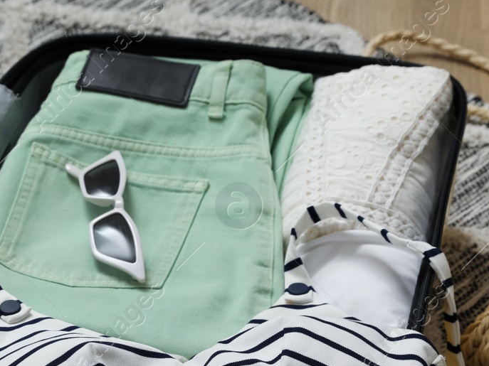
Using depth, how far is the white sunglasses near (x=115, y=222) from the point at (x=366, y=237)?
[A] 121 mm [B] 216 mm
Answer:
B
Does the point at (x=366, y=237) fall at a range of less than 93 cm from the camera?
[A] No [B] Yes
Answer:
A
